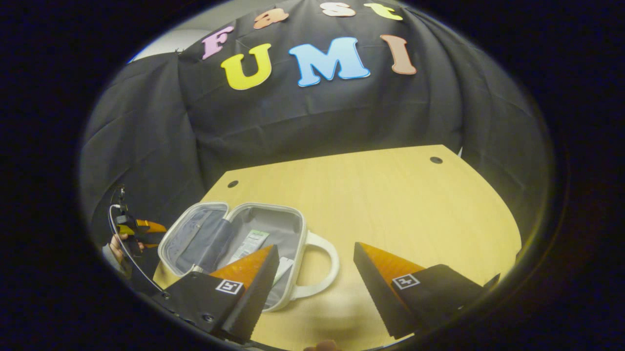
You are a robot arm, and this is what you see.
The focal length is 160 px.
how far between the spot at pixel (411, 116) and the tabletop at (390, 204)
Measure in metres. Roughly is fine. The distance is about 0.62m.
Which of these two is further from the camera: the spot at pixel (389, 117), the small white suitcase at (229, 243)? It's the spot at pixel (389, 117).
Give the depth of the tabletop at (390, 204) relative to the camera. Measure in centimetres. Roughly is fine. The depth is 40cm.
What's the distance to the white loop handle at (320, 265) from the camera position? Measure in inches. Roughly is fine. I'd estimate 11in.
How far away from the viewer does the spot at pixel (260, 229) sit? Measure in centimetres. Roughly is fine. Somewhere near 41cm.
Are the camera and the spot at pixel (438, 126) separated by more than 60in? no
